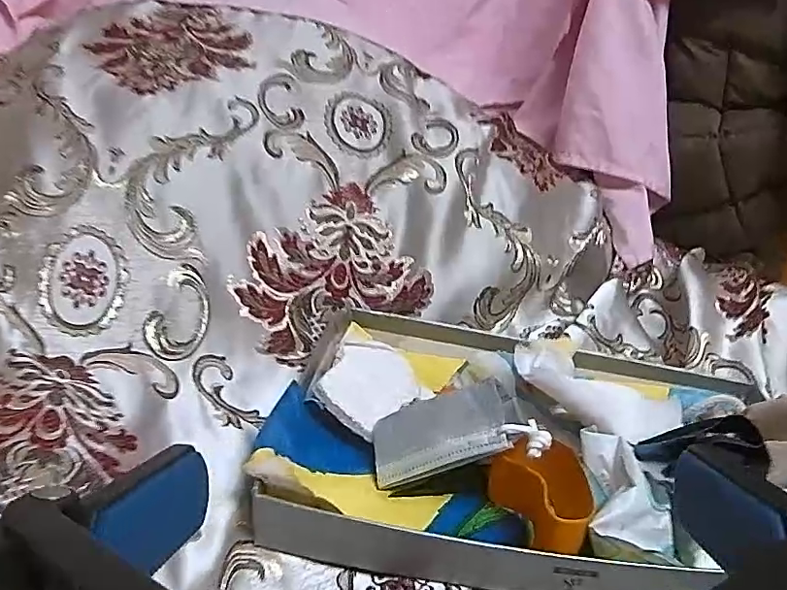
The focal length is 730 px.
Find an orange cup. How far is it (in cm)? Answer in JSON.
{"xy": [545, 497], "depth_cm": 37.2}
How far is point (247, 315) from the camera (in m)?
0.54
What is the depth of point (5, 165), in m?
0.49
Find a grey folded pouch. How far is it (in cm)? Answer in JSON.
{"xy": [442, 432], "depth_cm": 41.9}
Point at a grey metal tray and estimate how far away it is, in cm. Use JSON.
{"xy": [480, 564], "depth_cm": 35.0}
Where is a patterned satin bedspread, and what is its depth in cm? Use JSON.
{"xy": [45, 239], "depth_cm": 46.5}
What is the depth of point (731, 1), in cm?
77.6
